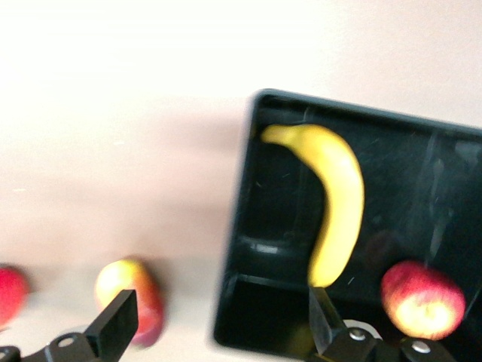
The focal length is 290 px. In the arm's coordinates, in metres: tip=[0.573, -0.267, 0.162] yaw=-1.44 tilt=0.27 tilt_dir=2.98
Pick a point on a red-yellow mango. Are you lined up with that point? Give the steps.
Red-yellow mango: at (151, 311)
Going straight down, the gripper lands at: (245, 188)
Error right in the picture ≈ -0.115 m
Error up in the picture ≈ -0.149 m
Picture right, in the arm's axes = (cos(yaw), sin(yaw)) = (cos(-1.44), sin(-1.44)) = (0.130, -0.991)
Picture up, in the arm's axes = (-sin(yaw), cos(yaw)) = (0.991, 0.130)
Move = error right × picture right + error up × picture up = -0.115 × (0.130, -0.991) + (-0.149) × (0.991, 0.130) = (-0.163, 0.095) m
Goal = tip + move = (0.573, -0.267) + (-0.163, 0.095) = (0.410, -0.172) m
Length of the move = √((-0.163)² + 0.095²) = 0.189 m
Lined up (within 0.02 m)? 0.189 ≥ 0.02, so no
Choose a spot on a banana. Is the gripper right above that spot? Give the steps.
Banana: at (340, 203)
Going straight down, the gripper lands at: (245, 188)
Error right in the picture ≈ 0.093 m
Error up in the picture ≈ 0.003 m
Picture right, in the arm's axes = (cos(yaw), sin(yaw)) = (cos(-1.44), sin(-1.44)) = (0.130, -0.991)
Picture up, in the arm's axes = (-sin(yaw), cos(yaw)) = (0.991, 0.130)
Move = error right × picture right + error up × picture up = 0.093 × (0.130, -0.991) + 0.003 × (0.991, 0.130) = (0.015, -0.092) m
Goal = tip + move = (0.573, -0.267) + (0.015, -0.092) = (0.588, -0.359) m
Length of the move = √(0.015² + (-0.092)²) = 0.093 m
Lined up (within 0.02 m)? 0.093 ≥ 0.02, so no
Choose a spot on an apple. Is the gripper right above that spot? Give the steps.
Apple: at (422, 299)
Going straight down, the gripper lands at: (245, 188)
Error right in the picture ≈ 0.185 m
Error up in the picture ≈ -0.101 m
Picture right, in the arm's axes = (cos(yaw), sin(yaw)) = (cos(-1.44), sin(-1.44)) = (0.130, -0.991)
Picture up, in the arm's axes = (-sin(yaw), cos(yaw)) = (0.991, 0.130)
Move = error right × picture right + error up × picture up = 0.185 × (0.130, -0.991) + (-0.101) × (0.991, 0.130) = (-0.076, -0.196) m
Goal = tip + move = (0.573, -0.267) + (-0.076, -0.196) = (0.497, -0.463) m
Length of the move = √((-0.076)² + (-0.196)²) = 0.210 m
Lined up (within 0.02 m)? 0.210 ≥ 0.02, so no
